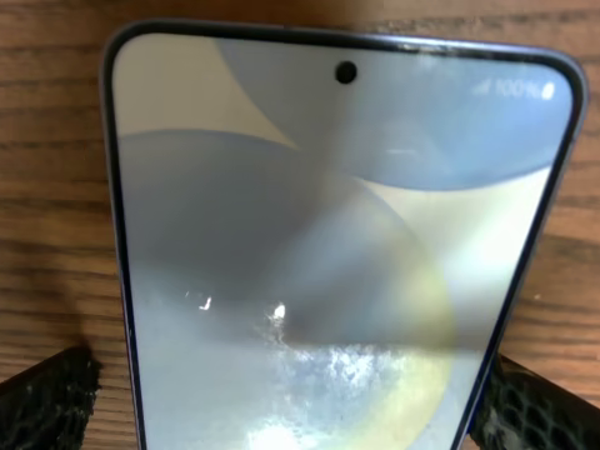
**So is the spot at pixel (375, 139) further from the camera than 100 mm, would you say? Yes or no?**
no

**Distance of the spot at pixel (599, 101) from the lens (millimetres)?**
Estimated at 73 mm.

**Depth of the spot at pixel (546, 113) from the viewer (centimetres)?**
6.8 cm from the camera.

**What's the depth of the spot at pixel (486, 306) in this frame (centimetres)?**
It's about 8.3 cm away.

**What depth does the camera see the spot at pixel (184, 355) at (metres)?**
Somewhere near 0.087 m.

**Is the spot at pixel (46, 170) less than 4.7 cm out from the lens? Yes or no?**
no

